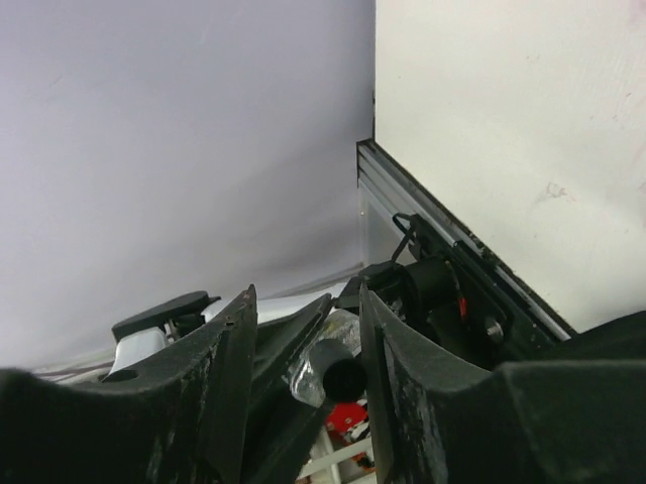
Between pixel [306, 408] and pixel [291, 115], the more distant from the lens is pixel [291, 115].
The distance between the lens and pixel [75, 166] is 0.53 m.
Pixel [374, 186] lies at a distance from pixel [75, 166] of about 0.45 m.
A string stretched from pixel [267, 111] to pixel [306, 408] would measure 0.50 m.
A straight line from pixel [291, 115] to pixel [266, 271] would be 0.31 m long.
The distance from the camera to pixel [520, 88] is 0.31 m.
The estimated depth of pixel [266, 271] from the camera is 0.78 m.
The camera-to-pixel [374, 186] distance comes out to 0.67 m.
